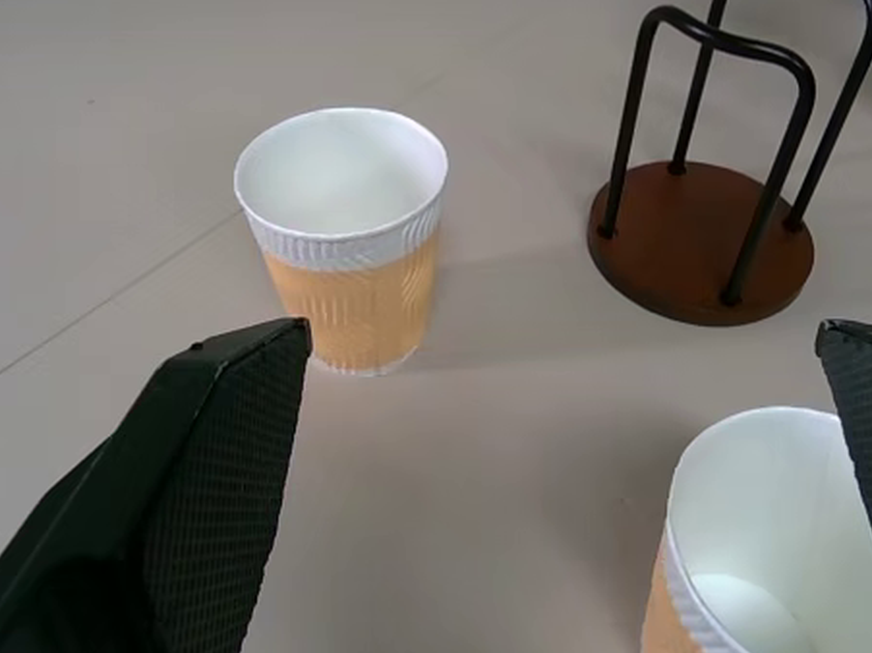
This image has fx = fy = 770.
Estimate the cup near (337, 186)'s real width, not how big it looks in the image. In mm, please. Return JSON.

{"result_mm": 64}

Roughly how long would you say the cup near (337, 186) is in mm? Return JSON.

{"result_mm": 96}

